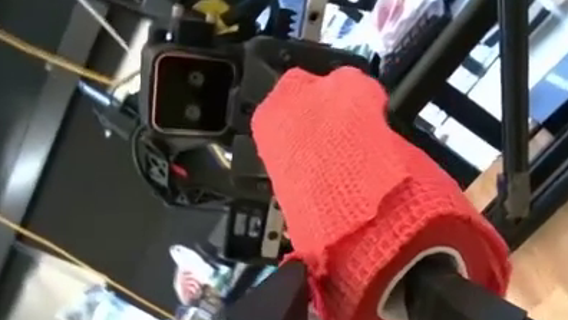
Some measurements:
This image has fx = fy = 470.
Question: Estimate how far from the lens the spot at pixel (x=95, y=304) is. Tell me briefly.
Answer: Depth: 4.00 m.

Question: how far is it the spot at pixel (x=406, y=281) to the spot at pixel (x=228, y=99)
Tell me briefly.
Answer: I get 0.19 m.

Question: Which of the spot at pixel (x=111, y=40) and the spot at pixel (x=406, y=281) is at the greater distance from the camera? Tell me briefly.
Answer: It would be the spot at pixel (x=111, y=40).

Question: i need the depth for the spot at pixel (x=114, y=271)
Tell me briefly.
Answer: About 3.78 m from the camera.

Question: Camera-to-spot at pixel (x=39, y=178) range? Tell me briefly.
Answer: 3.66 m, roughly.

